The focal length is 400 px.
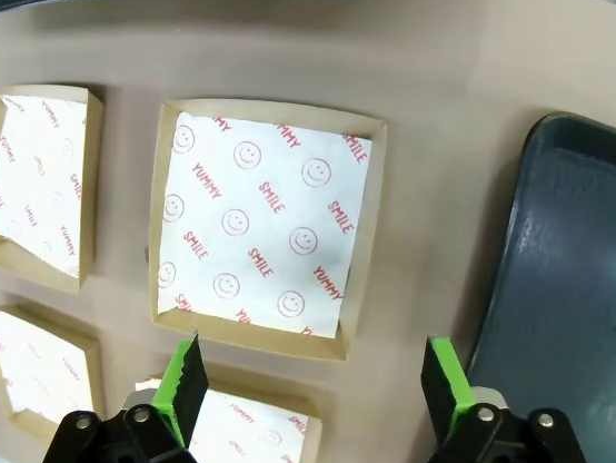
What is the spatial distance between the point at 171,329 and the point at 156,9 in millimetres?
227

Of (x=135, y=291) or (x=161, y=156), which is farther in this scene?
(x=135, y=291)

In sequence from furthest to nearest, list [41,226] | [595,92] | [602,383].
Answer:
[41,226], [602,383], [595,92]

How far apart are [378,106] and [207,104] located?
107 mm

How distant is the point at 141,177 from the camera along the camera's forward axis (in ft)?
0.859

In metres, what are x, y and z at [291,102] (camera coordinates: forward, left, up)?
(0.240, 0.010, 0.079)

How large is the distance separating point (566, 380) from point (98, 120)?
39.0cm

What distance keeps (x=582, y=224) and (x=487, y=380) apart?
0.126 metres

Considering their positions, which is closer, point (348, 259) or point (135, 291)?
point (348, 259)

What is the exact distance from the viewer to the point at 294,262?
0.260 m

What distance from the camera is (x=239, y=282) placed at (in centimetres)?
26.7

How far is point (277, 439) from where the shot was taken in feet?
0.956

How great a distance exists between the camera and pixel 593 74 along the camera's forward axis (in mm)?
208

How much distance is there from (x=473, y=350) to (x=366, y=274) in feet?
0.285

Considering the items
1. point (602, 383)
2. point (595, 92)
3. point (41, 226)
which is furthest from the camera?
point (41, 226)

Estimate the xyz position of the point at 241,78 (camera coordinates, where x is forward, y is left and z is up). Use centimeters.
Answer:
(24.0, 4.2, 9.7)

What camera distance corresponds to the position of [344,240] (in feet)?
0.827

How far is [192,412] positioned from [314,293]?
0.462 ft

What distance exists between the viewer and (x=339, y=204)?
248 mm

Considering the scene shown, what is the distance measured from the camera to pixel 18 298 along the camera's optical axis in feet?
0.994

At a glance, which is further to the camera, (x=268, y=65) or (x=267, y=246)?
(x=267, y=246)

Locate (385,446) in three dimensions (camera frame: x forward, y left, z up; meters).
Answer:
(0.281, -0.061, -0.168)

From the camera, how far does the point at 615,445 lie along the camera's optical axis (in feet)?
0.829
